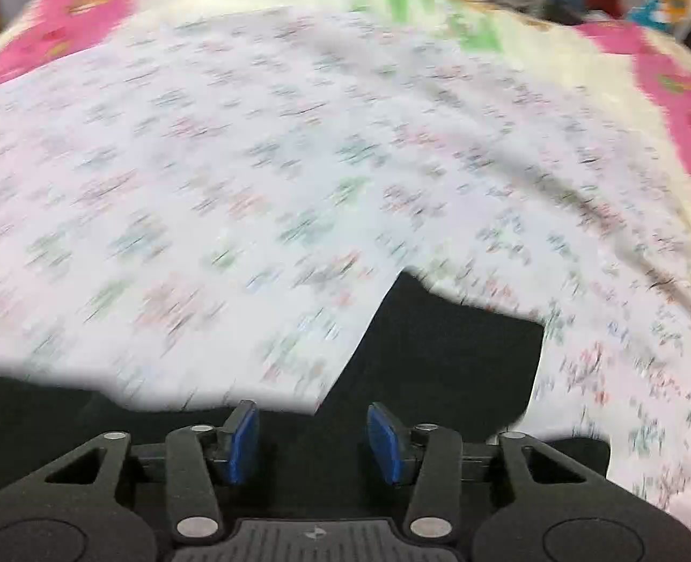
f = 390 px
What is the Euclidean distance between the floral sheet seen at <260, 162> and the black pants seen at <443, 355>? Answer in mm. Roughly is fine. Say it as you would aloud.
Answer:
two hundred twenty millimetres
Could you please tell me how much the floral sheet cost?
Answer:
Sorry, the photo can't show its price.
The floral sheet seen at <260, 162>: how much farther than the black pants seen at <443, 355>? Answer in mm. Roughly is fine. Say it as you would aloud.
Answer:
eighty-two millimetres
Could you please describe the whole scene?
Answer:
A white sheet with a small, colourful floral print covers most of the view, with a yellow, pink and green patterned area along the far edges. A piece of black fabric lies on the sheet in the foreground. A dark gripper with blue pads on its two fingers is at the bottom of the photo.
What's the distance to the spot at pixel <73, 286> from the camera position? Answer in mm. Roughly is fine. Say it as you would aloud.
Answer:
two hundred thirty-eight millimetres
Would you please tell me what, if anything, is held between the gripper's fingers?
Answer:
Nothing appears to be held; the fingers are open over black fabric.
